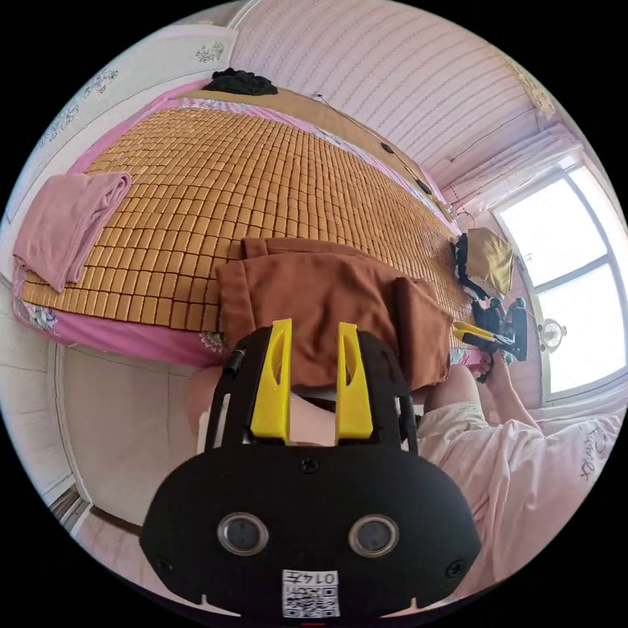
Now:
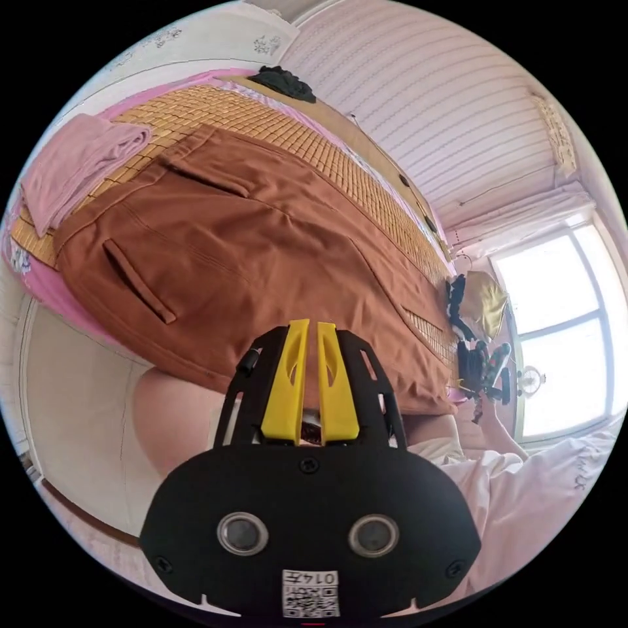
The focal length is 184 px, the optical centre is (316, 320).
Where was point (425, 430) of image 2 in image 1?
[445, 394]
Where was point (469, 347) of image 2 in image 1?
[484, 306]
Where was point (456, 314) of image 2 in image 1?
[464, 275]
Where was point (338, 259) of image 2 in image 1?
[331, 245]
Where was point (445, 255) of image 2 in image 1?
[445, 215]
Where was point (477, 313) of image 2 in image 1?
[484, 270]
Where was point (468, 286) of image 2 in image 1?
[471, 244]
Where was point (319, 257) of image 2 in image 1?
[313, 248]
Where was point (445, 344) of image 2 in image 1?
[458, 307]
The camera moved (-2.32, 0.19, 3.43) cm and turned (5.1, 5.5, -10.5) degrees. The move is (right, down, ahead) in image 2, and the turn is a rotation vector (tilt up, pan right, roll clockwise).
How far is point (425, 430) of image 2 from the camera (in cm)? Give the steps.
Same point in image 1: (445, 394)
Lens distortion: too large to triangulate
Estimated depth ~ 47.4 cm
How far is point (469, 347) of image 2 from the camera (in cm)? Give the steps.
Same point in image 1: (484, 306)
Lens distortion: too large to triangulate
Estimated depth ~ 92.7 cm
